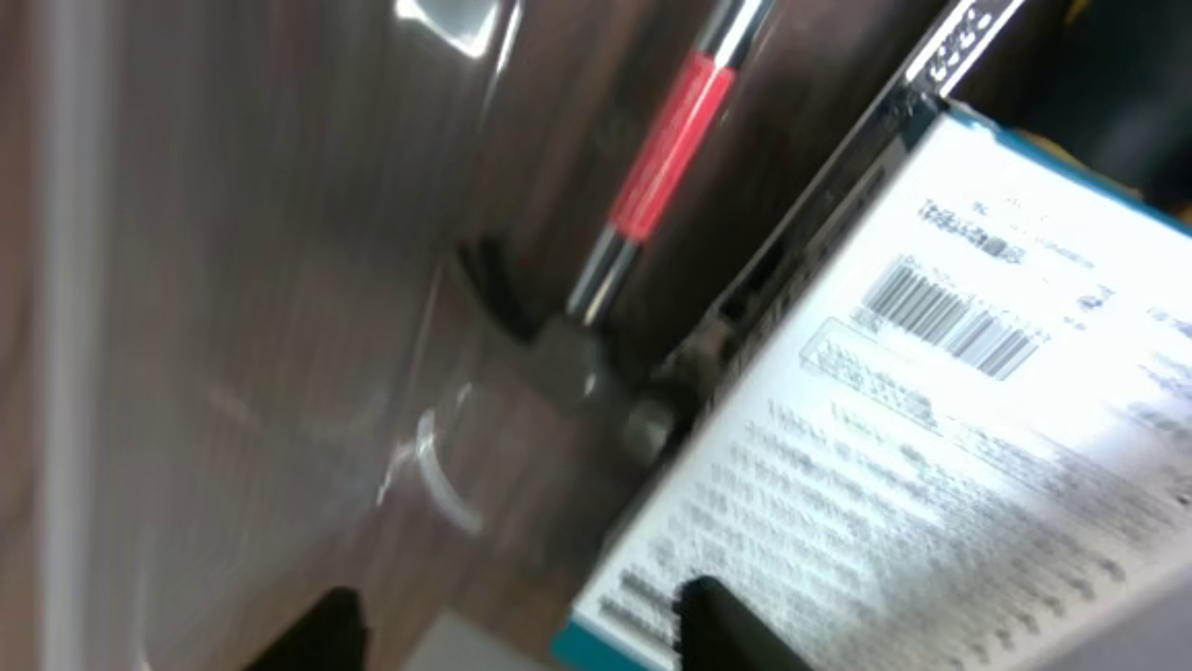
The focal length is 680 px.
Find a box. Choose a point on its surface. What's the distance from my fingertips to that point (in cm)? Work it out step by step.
Where the fingertips would meet: at (527, 612), depth ≈ 9.5 cm
Box: at (924, 487), depth ≈ 11.7 cm
Forward = object depth - fingertip depth = 11.7 - 9.5 = 2.2 cm
Right of the fingertips ≈ 6.9 cm
Down from the fingertips ≈ -1.4 cm
Straight-line distance = sqrt(forward^2 + right^2 + down^2) = sqrt(2.2^2 + 6.9^2 + (-1.4)^2) = 7.4 cm
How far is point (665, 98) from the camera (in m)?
0.148
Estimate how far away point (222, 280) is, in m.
0.208
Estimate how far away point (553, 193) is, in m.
0.163
